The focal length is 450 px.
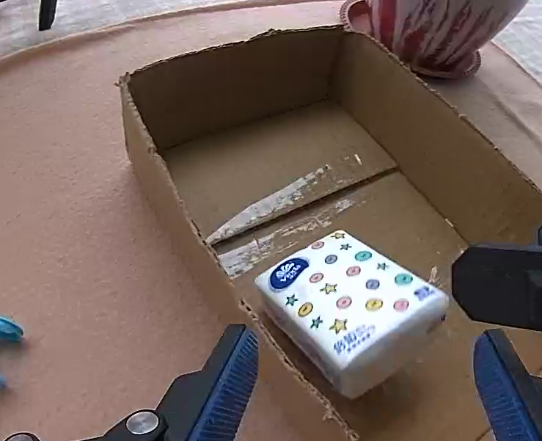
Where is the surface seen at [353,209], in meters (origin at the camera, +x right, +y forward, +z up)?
(0.050, 0.268, 0.007)

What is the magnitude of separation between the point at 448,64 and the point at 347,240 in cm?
25.5

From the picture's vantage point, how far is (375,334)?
0.169 metres

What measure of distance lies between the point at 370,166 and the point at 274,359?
0.171 m

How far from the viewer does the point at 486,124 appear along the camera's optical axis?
1.160ft

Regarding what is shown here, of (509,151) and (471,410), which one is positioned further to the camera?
(509,151)

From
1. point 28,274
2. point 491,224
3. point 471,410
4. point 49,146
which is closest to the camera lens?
point 471,410

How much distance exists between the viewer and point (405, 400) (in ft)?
0.654

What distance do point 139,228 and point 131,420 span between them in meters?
0.174

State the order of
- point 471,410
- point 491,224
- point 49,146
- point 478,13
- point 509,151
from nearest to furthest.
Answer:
point 471,410, point 491,224, point 49,146, point 478,13, point 509,151

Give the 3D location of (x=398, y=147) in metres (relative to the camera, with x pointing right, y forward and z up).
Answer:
(0.084, 0.288, 0.048)

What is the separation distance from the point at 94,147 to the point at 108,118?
28mm

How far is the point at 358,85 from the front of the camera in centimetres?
30.4

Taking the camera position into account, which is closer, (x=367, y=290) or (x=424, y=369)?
(x=367, y=290)

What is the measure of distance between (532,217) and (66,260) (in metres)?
0.255

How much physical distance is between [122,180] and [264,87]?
108 millimetres

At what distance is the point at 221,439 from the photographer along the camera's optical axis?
0.289ft

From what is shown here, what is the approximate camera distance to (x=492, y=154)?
23.0 cm

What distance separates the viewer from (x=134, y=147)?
231 mm

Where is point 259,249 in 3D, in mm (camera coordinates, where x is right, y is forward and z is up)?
(-6, 243, -16)

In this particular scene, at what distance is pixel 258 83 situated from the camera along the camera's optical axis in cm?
28.3

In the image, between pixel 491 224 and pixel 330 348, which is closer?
pixel 330 348

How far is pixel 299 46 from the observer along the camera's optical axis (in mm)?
279
